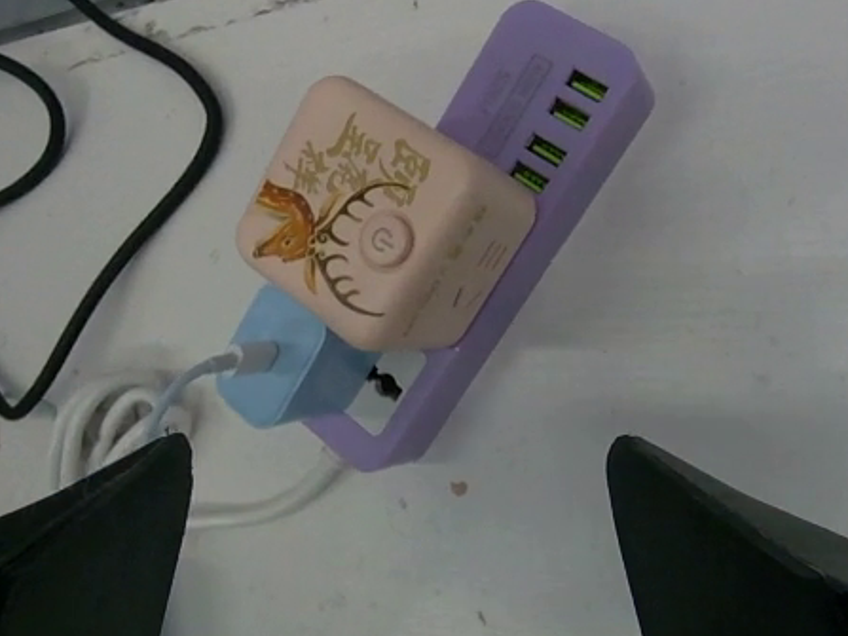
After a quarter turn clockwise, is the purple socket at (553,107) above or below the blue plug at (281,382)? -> below
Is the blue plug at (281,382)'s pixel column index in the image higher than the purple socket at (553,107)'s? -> no
